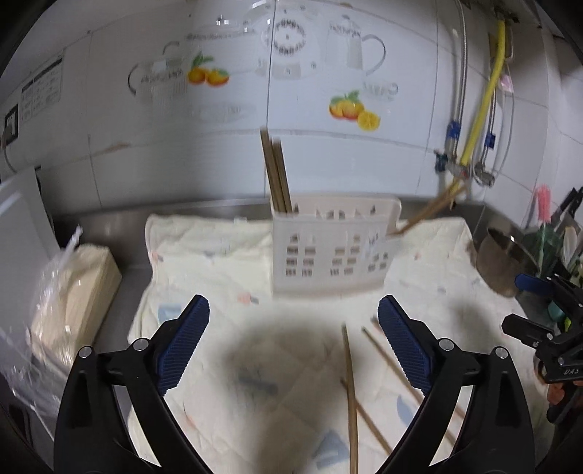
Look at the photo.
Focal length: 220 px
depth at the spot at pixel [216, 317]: 285mm
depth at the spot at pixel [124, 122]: 251mm
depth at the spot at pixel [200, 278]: 334mm
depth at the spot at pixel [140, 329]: 229mm
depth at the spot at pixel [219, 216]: 348mm
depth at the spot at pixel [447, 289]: 354mm
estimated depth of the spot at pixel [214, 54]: 235mm
